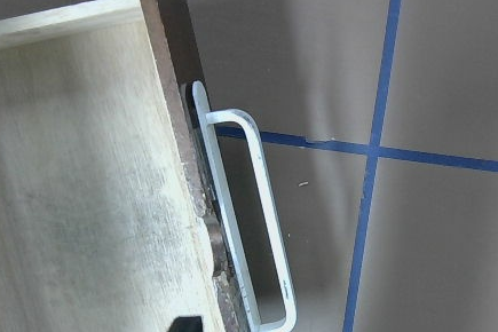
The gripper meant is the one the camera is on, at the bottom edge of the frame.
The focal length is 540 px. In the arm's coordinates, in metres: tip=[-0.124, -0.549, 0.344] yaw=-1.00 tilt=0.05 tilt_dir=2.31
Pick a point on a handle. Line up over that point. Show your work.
Handle: pixel (277, 329)
Where the gripper would land: (365, 157)
Gap right in the picture ≈ -0.061 m
Gap up in the picture ≈ -0.101 m
Picture right, in the arm's axes = (cos(yaw), sin(yaw)) = (cos(-1.00), sin(-1.00)) = (0.540, -0.841)
Picture up, in the arm's axes = (-sin(yaw), cos(yaw)) = (0.841, 0.540)
Move = gap right × picture right + gap up × picture up = -0.061 × (0.540, -0.841) + (-0.101) × (0.841, 0.540) = (-0.118, -0.003) m
New position = tip + move = (-0.124, -0.549) + (-0.118, -0.003) = (-0.242, -0.552) m
Length of the move = √((-0.118)² + (-0.003)²) = 0.118 m
Already lined up (within 0.02 m)? 0.118 ≥ 0.02, so no
